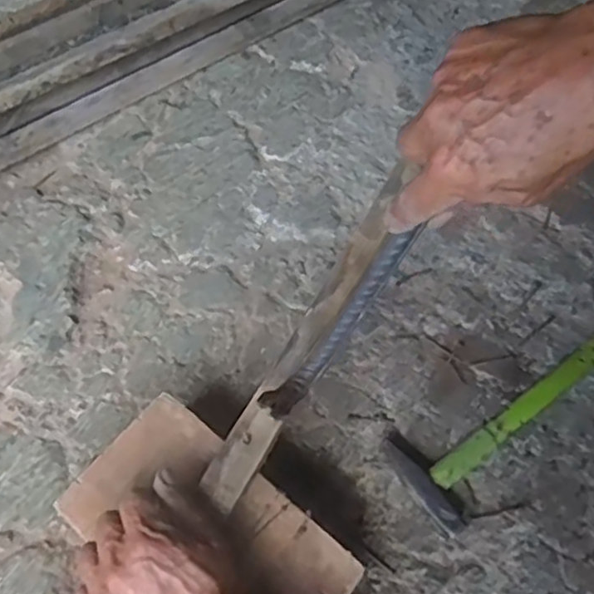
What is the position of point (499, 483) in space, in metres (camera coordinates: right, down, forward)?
(0.172, 0.156, 0.579)

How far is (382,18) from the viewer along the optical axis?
2.845ft

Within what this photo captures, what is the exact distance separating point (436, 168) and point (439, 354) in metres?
0.34

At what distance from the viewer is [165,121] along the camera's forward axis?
77.6 centimetres

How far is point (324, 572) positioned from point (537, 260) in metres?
0.38

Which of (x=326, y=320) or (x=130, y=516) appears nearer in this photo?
(x=130, y=516)

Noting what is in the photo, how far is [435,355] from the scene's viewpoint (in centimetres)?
63.8

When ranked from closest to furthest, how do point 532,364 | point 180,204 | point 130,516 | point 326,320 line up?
point 130,516 → point 326,320 → point 532,364 → point 180,204

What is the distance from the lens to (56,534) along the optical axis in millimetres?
567

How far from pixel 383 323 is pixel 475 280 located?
10.9 centimetres

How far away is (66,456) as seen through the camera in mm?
596

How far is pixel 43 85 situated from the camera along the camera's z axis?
2.394ft

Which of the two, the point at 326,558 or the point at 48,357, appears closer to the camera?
the point at 326,558

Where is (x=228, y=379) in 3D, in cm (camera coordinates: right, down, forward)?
(-6.3, 7.5, 62.6)

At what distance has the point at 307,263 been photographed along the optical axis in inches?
27.12

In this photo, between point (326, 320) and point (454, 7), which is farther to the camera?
point (454, 7)

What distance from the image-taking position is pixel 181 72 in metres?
0.80

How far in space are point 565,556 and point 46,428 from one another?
1.479 ft

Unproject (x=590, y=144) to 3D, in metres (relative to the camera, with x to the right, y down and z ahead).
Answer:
(0.137, -0.072, 0.305)

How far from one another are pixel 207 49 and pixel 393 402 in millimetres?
491

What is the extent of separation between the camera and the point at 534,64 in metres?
0.30

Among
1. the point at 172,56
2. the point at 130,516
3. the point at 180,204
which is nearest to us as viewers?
the point at 130,516

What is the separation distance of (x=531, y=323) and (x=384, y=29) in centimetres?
44.5
